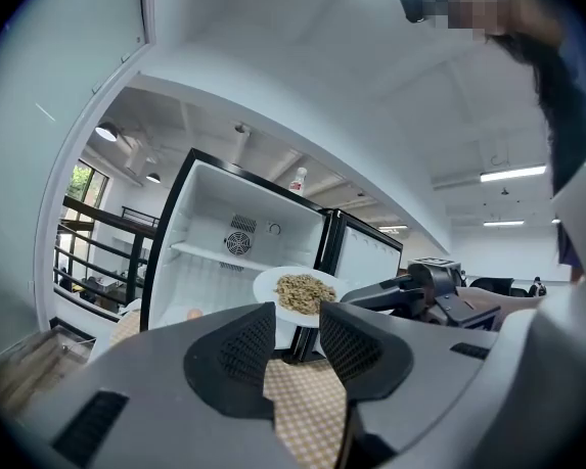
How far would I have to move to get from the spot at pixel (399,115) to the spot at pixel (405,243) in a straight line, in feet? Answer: Roughly 15.7 ft.
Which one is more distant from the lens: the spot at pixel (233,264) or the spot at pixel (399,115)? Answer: The spot at pixel (399,115).
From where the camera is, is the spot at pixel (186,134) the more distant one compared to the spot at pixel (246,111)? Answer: Yes.
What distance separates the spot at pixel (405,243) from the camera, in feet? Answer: Roughly 16.9 ft.
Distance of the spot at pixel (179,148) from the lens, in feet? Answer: Roughly 10.7 ft.
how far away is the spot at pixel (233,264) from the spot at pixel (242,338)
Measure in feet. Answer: Roughly 1.1 ft.
